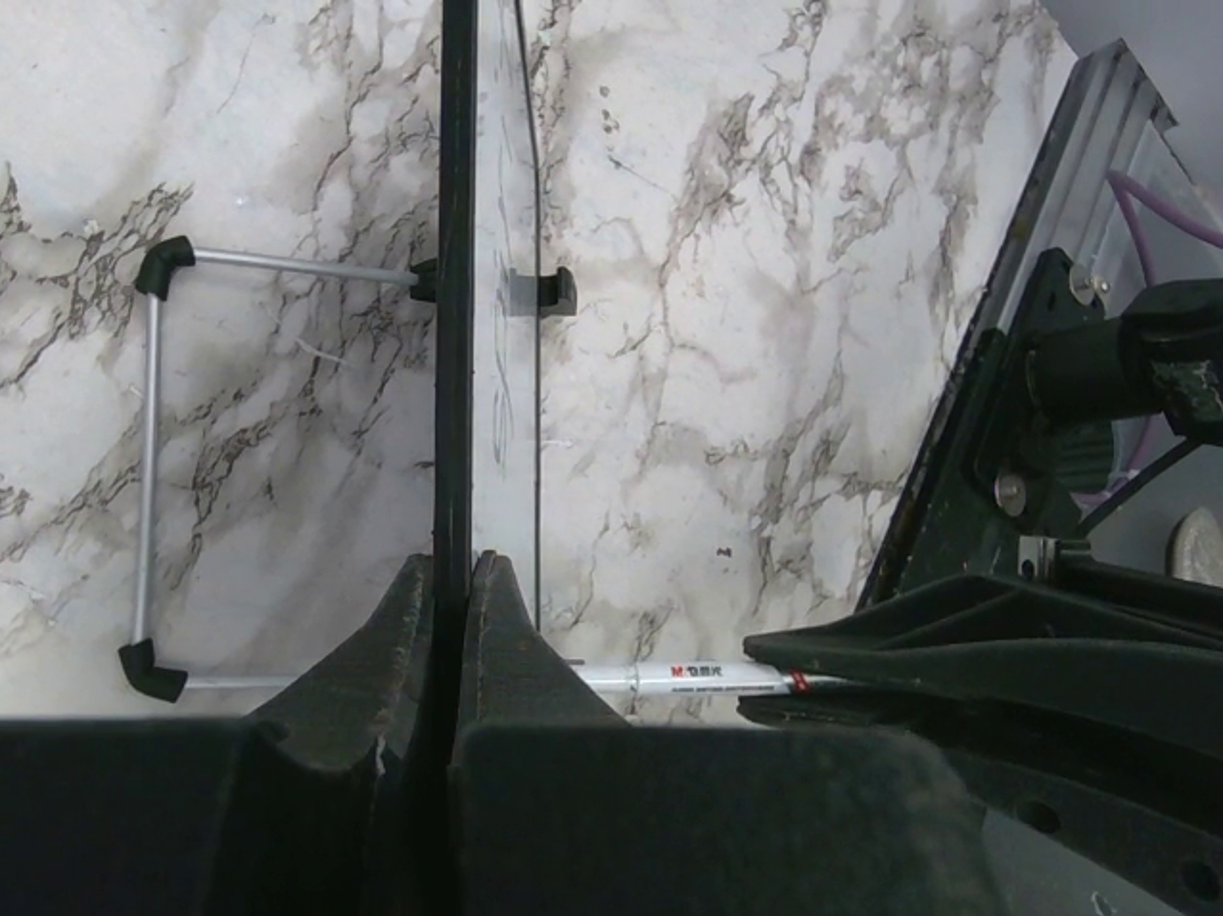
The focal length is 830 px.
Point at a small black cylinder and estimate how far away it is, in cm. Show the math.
Location: (1085, 382)
Endpoints: (1079, 328), (1100, 420)
Apparent size = √((1100 - 1079)² + (420 - 328)²) = 94 px
Real size ≈ 5.7 cm
Distance = focal length × real size / apparent size = 830 × 5.7 / 94 = 50.3 cm
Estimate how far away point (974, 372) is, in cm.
50.4
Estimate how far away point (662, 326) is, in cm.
40.0
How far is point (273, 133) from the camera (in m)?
0.318
